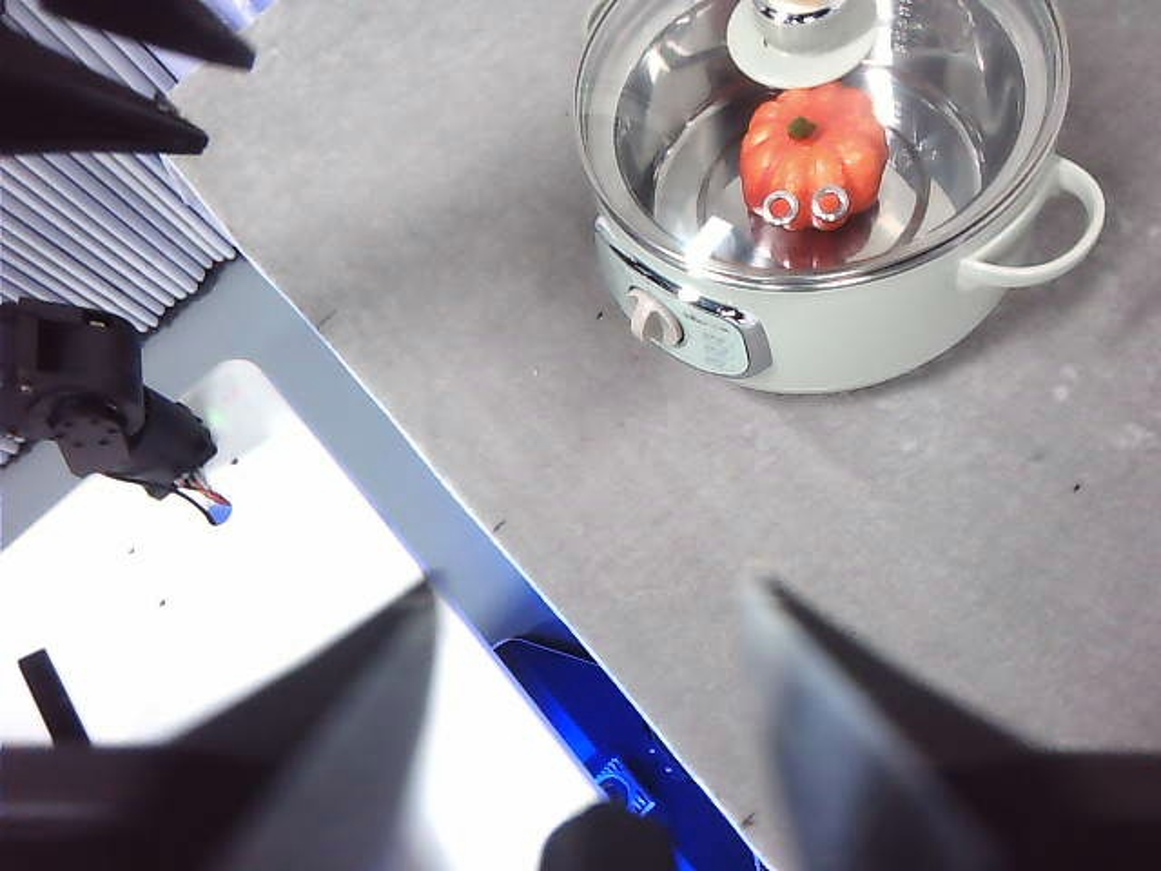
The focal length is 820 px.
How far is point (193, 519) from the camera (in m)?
0.566
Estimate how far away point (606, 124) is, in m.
0.457
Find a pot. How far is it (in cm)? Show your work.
Location: (855, 336)
Edge pixels: (595, 197), (1103, 197)
Span in the image = 1103 - 595 = 508 px
Actual span ≈ 23.7 cm
Depth = focal length · actual span / span in the image = 820 · 23.7 / 508 = 38.3 cm
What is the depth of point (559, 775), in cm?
43.9
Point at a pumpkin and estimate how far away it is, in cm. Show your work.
Location: (811, 153)
Edge pixels: (741, 156), (887, 156)
Span in the image = 887 - 741 = 146 px
Actual span ≈ 7.8 cm
Depth = focal length · actual span / span in the image = 820 · 7.8 / 146 = 43.8 cm
